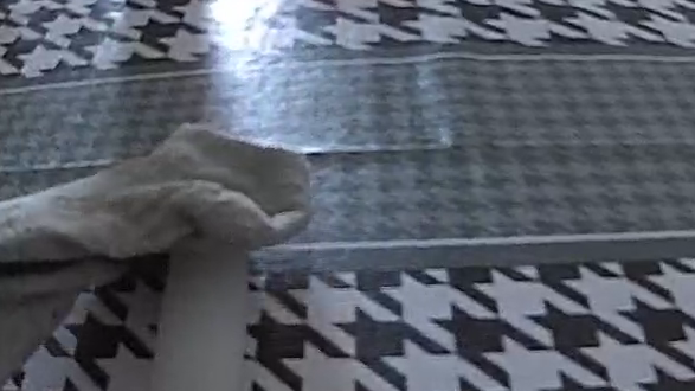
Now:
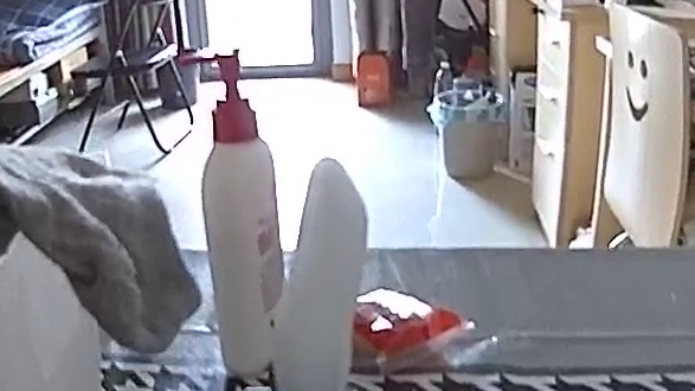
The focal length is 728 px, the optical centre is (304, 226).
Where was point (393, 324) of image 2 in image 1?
out of view
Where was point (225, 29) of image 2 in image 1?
out of view
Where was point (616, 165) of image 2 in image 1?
out of view
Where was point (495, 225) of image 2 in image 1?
out of view
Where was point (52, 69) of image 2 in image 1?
out of view
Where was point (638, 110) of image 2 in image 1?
out of view
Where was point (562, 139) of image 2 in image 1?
out of view
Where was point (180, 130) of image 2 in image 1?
out of view
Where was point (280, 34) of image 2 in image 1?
out of view
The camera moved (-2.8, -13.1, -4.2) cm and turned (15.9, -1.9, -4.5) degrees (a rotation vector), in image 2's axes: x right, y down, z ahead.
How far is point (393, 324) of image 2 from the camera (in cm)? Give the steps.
Match in image 1: out of view, so can't triangulate
Depth ≈ 45.2 cm
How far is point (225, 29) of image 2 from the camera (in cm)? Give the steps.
Match in image 1: out of view, so can't triangulate
Depth ≈ 396.2 cm
